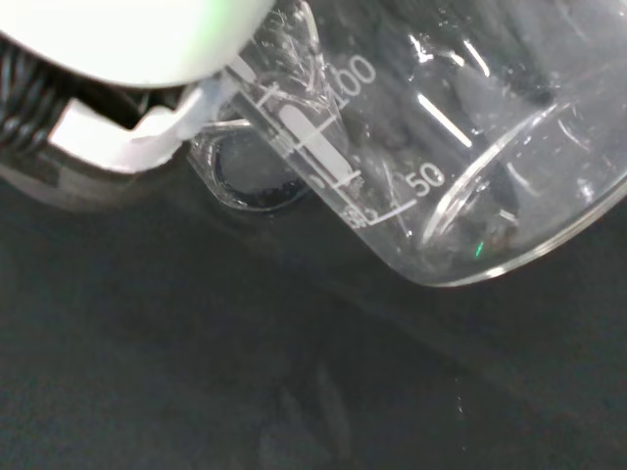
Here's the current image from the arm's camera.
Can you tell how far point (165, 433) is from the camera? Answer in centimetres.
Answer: 27.5 cm.
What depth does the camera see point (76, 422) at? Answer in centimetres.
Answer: 27.9 cm.
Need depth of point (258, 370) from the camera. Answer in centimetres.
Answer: 28.0 cm.
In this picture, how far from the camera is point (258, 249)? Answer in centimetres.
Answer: 29.7 cm.
